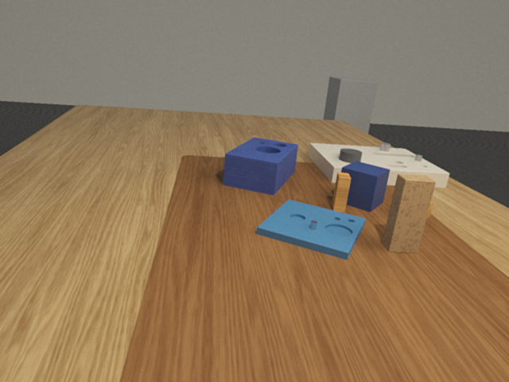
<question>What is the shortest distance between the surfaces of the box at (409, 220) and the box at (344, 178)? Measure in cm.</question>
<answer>Roughly 9 centimeters</answer>
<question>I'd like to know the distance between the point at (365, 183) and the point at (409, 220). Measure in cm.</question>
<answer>Roughly 12 centimeters</answer>
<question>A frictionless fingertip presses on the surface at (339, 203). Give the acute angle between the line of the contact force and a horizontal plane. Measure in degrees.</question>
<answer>Roughly 0 deg</answer>
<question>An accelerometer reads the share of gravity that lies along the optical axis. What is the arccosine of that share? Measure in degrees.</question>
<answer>Roughly 70 deg</answer>
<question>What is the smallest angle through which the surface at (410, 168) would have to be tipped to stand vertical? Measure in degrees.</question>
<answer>Roughly 89 deg</answer>
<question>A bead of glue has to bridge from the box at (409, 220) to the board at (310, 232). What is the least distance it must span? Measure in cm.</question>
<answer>Roughly 3 centimeters</answer>
